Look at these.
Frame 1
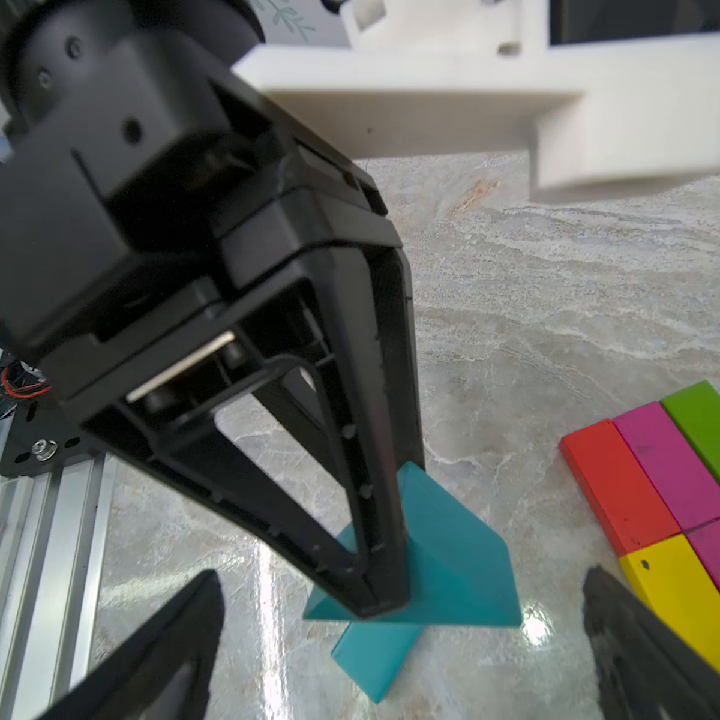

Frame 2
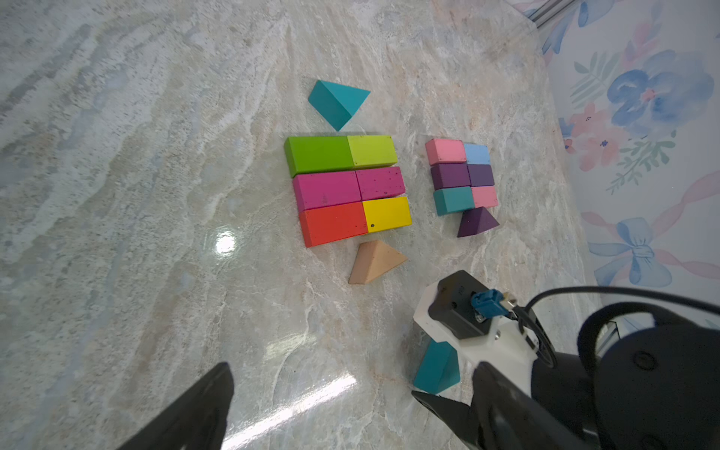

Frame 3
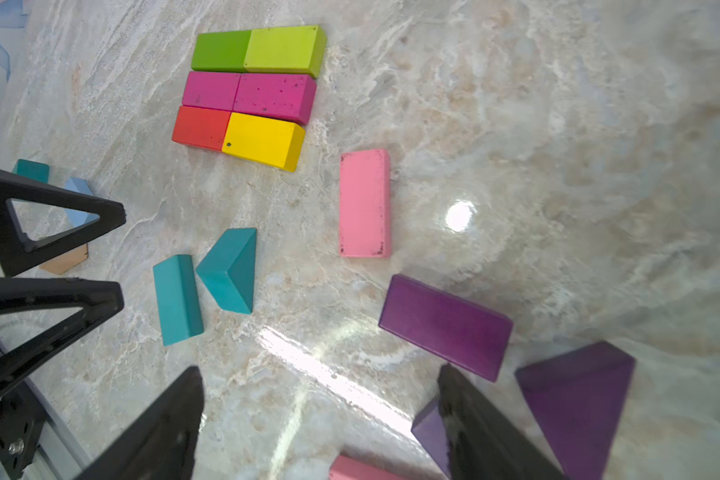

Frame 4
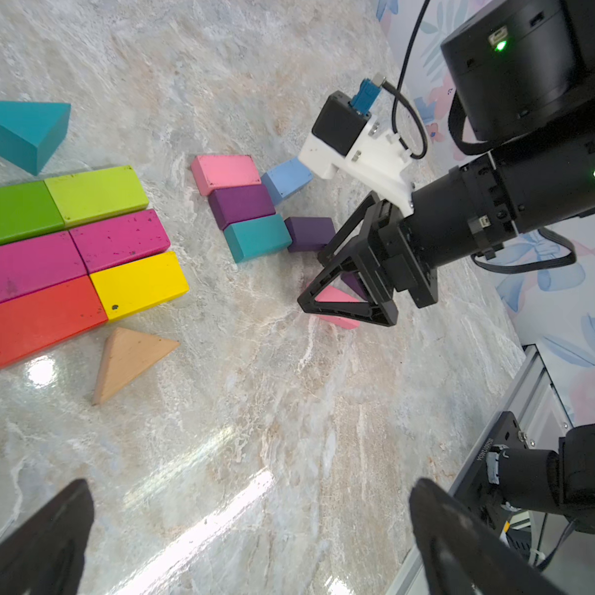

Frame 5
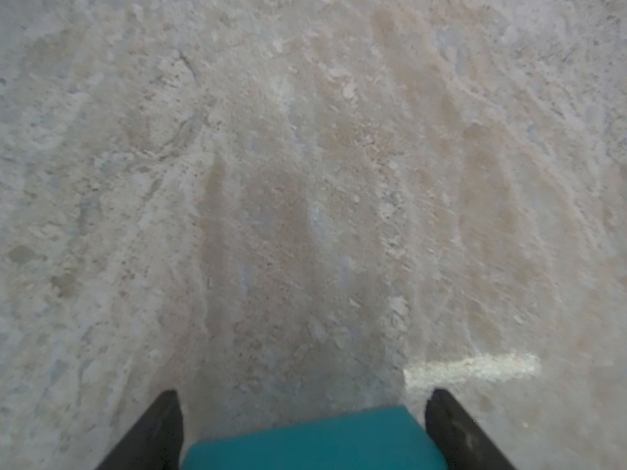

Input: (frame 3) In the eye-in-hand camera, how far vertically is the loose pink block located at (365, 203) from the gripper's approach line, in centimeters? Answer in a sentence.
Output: I'd say 1.0 cm up.
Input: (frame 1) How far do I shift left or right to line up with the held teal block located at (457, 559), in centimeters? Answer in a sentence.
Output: It comes to 1.1 cm to the right.
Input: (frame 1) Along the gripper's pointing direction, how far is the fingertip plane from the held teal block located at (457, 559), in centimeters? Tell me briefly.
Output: Approx. 0.9 cm.
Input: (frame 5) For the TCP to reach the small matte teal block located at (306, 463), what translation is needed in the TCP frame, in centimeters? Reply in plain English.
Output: About 0.0 cm to the right, 0.2 cm down and 1.2 cm back.
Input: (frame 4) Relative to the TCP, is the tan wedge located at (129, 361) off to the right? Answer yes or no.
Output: No.
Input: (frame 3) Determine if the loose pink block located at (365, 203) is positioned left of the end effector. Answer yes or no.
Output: No.
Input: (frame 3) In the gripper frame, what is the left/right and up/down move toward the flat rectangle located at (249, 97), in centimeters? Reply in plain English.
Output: 6.0 cm to the left and 5.5 cm up in the gripper's frame.
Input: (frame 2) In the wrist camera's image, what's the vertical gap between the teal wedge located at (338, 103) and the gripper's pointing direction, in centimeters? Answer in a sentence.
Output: Moving 7.9 cm up aligns it.
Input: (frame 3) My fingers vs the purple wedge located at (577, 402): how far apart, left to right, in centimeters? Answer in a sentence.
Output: It comes to 9.8 cm to the right.
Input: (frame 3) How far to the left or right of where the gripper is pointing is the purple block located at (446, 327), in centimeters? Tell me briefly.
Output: Around 6.0 cm to the right.
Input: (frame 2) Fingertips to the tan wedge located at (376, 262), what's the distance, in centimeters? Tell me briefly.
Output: approx 13.3 cm
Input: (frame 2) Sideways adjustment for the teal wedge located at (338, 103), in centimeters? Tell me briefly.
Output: Just about 1.4 cm to the left.
